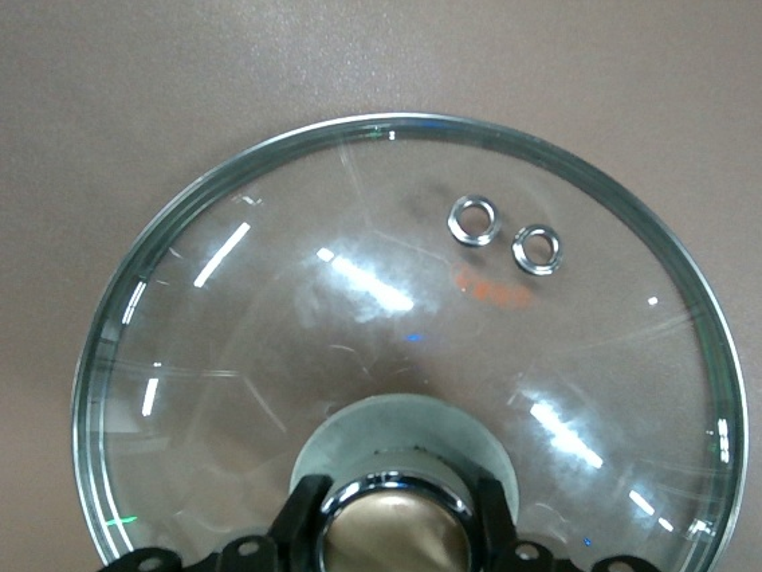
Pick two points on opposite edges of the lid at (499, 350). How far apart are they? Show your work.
Actual size ≈ 22.9 cm
Opposite edges: (93, 327), (737, 364)
Size in pixels = √((737 − 93)² + (364 − 327)²) = 645 px
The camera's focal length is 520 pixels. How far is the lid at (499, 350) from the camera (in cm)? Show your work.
Depth = focal length × actual size / size in pixels = 520 × 22.9 / 645 = 18.5 cm
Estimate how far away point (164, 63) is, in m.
0.172
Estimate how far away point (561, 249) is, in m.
0.177
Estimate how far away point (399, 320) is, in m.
0.179
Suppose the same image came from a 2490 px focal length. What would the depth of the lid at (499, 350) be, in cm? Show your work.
Depth = focal length × actual size / size in pixels = 2490 × 22.9 / 645 = 88.4 cm
